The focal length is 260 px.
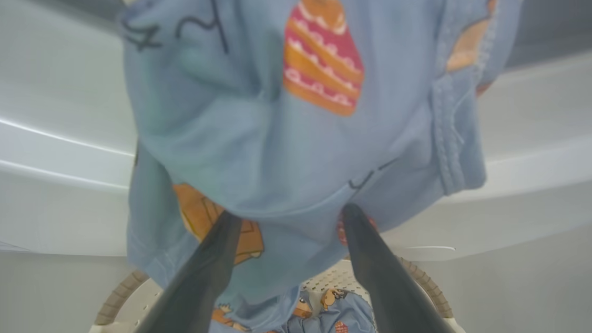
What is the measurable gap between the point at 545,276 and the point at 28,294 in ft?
2.375

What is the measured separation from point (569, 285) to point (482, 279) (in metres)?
0.176

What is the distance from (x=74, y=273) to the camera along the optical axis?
0.296m

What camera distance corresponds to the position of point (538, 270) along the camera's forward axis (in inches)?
15.70

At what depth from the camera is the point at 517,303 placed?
36.6 cm

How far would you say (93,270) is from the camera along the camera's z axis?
301 millimetres

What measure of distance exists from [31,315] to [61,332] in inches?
1.62

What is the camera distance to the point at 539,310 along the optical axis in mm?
366

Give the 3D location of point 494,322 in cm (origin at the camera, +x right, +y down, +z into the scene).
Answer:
(28.3, 22.2, 34.8)

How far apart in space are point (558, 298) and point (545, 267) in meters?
0.048

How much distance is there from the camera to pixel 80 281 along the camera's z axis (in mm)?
293

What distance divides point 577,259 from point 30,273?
32.40 inches

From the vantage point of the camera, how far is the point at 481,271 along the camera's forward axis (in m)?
0.383

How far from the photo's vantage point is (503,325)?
1.140ft

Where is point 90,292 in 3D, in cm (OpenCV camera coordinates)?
(-23.7, 14.6, 28.9)

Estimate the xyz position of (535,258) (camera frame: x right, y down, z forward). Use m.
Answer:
(0.401, 0.155, 0.408)

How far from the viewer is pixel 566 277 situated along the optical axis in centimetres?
40.2
